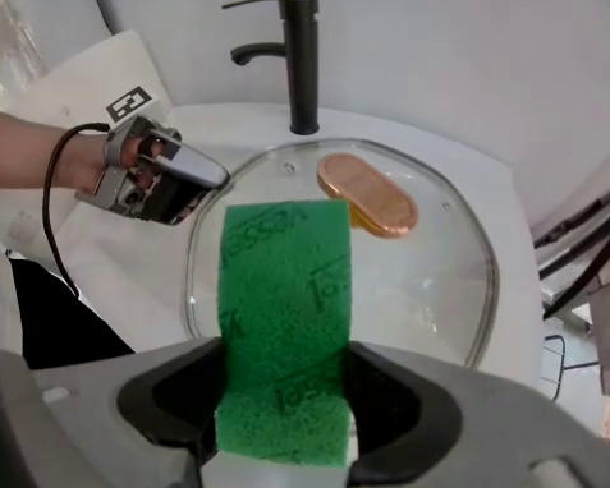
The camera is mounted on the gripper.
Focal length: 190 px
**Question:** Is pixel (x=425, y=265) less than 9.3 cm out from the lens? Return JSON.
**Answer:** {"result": false}

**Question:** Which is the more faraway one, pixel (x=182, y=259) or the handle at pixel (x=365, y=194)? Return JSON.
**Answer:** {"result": "pixel (x=182, y=259)"}

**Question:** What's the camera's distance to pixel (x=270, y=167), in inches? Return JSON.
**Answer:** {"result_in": 9}

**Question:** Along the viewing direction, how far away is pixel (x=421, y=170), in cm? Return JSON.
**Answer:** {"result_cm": 22}

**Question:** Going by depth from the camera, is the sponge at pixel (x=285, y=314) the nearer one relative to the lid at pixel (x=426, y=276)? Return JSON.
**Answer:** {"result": true}

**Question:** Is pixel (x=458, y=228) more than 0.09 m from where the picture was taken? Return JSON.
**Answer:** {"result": true}

